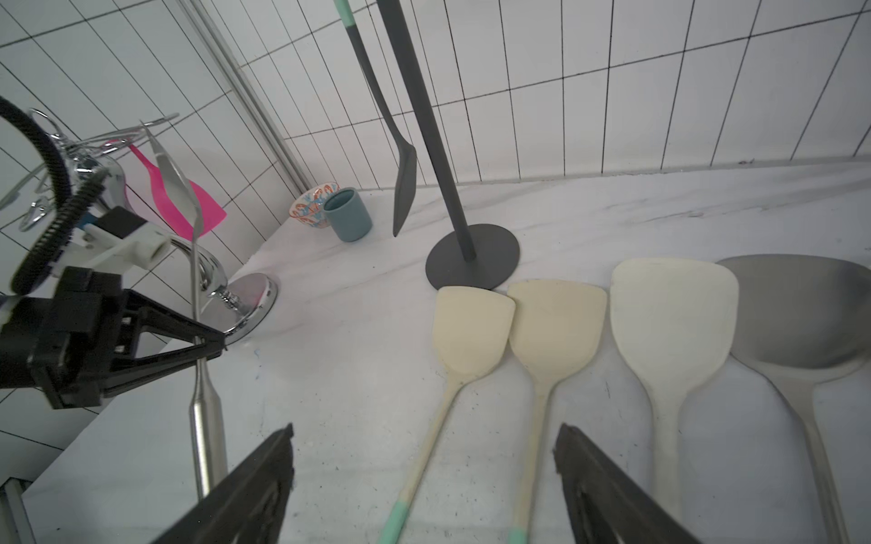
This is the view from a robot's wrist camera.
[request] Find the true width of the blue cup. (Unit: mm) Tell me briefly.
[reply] roughly 73 millimeters
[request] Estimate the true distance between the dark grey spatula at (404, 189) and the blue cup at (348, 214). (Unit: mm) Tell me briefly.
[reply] approx 218 millimeters
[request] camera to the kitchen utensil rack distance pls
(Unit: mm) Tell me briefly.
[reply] It's 336 millimeters away.
